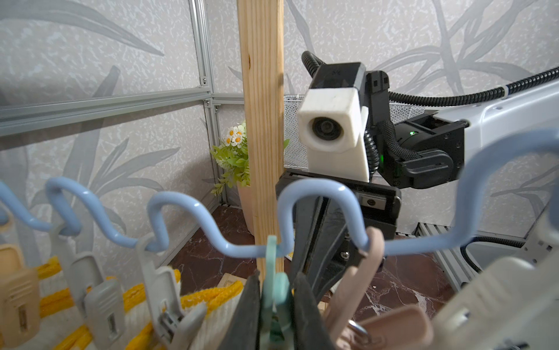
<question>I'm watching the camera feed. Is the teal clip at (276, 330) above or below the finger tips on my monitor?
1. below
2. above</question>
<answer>1</answer>
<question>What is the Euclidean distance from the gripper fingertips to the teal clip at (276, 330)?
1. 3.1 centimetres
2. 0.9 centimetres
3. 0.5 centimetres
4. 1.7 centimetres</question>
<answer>1</answer>
